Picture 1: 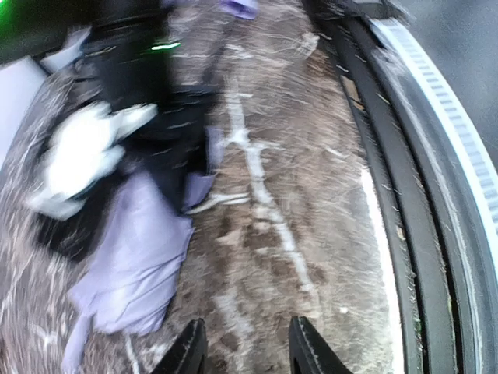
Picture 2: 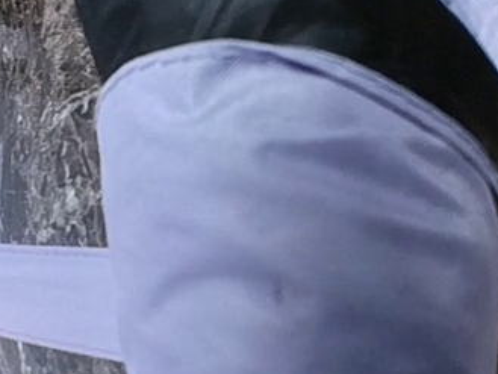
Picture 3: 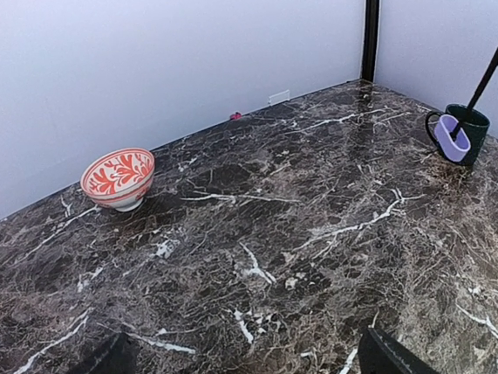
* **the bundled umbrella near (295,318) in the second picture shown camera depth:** 53 mm
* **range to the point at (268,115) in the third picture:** 626 mm
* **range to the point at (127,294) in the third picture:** 304 mm
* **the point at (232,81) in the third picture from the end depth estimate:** 307 mm
